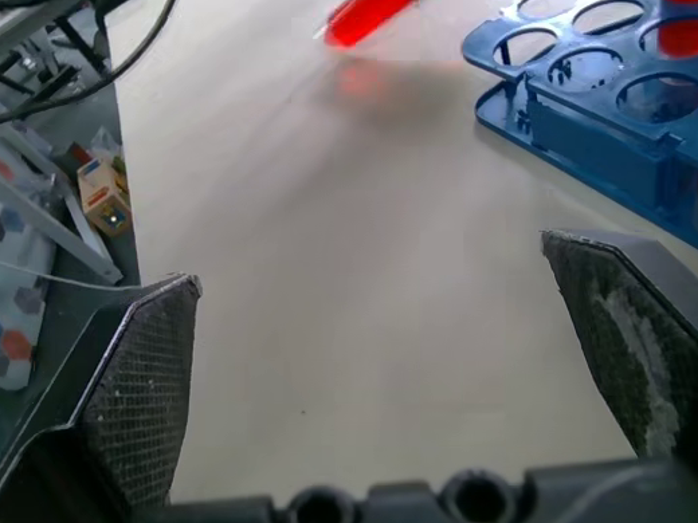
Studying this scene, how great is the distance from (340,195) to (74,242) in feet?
3.884

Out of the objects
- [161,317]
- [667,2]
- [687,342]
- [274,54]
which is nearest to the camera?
[687,342]

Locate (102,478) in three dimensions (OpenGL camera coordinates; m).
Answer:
(-0.030, -0.026, -0.062)

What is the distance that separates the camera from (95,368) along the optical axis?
6.5 centimetres

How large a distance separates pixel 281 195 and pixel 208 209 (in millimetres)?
51

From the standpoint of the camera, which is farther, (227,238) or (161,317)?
(227,238)

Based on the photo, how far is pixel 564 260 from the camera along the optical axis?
0.095 metres

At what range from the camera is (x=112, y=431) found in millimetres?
64

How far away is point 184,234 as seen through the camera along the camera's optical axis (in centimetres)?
32.3

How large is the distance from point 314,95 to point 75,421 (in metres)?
0.340

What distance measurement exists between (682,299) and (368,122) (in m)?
0.280

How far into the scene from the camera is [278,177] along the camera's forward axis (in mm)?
326

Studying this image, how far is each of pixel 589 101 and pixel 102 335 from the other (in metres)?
0.197

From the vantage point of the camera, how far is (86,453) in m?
0.060

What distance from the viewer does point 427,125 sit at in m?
0.310

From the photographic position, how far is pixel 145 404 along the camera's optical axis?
0.073 meters

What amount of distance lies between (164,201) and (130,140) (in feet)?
0.358

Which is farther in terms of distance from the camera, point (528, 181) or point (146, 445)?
point (528, 181)

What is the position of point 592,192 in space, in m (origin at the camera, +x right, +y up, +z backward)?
(0.109, 0.031, -0.236)

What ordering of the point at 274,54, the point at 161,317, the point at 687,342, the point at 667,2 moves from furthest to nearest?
the point at 274,54
the point at 667,2
the point at 161,317
the point at 687,342

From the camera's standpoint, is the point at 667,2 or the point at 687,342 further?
the point at 667,2

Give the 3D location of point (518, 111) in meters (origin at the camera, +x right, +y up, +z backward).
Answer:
(0.086, 0.076, -0.268)

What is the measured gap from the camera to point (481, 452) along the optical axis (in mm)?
187
